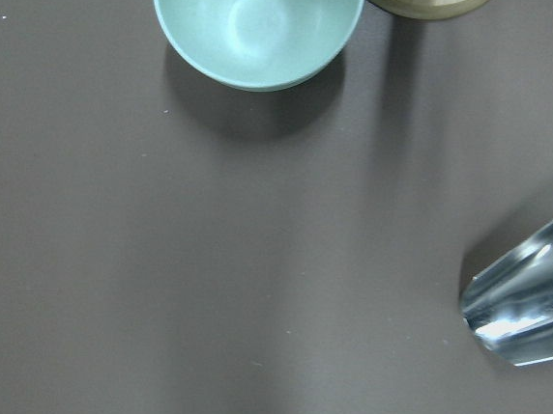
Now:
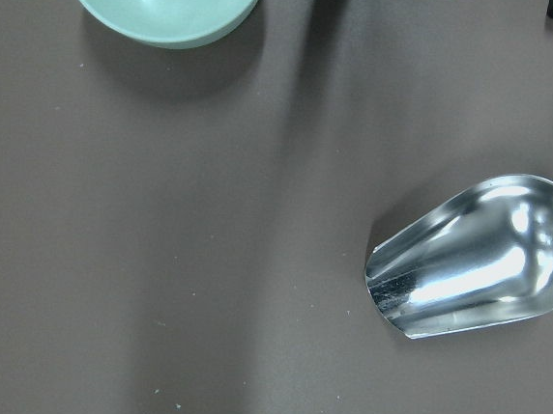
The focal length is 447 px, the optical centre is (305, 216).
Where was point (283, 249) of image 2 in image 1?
[375, 282]
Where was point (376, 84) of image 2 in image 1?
[458, 112]
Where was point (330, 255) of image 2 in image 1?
[422, 285]
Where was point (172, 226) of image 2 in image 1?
[263, 265]
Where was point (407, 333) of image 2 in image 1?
[511, 361]
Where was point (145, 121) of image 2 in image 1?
[231, 162]
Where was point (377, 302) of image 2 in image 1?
[476, 331]
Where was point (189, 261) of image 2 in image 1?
[282, 298]
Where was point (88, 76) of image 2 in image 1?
[172, 121]
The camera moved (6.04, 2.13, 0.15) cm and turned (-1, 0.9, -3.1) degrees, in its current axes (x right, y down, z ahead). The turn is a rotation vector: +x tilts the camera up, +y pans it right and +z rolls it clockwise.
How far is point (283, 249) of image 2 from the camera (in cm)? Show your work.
Match in image 1: (375, 282)
Lens distortion: small
Corrected for the turn = (375, 282) rotated by (1, -0.9, 3.1) degrees = (364, 277)
Parallax in x = 364 - 283 = 81 px
Pixels from centre = 364 - 305 = 59 px
Depth = (focal length * move right - pixels from centre * move ahead) / parallax = (447 * 6.04 - 59 * 0.15) / 81 = (2699.88 - 8.85) / 81 = 2691.03 / 81 = 33.2 cm
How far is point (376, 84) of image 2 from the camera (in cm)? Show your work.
Match in image 1: (458, 112)
Lens distortion: small
Corrected for the turn = (458, 112) rotated by (1, -0.9, 3.1) degrees = (456, 113)
Parallax in x = 456 - 376 = 80 px
Pixels from centre = 456 - 305 = 151 px
Depth = (focal length * move right - pixels from centre * move ahead) / parallax = (447 * 6.04 - 151 * 0.15) / 80 = (2699.88 - 22.65) / 80 = 2677.23 / 80 = 33.5 cm
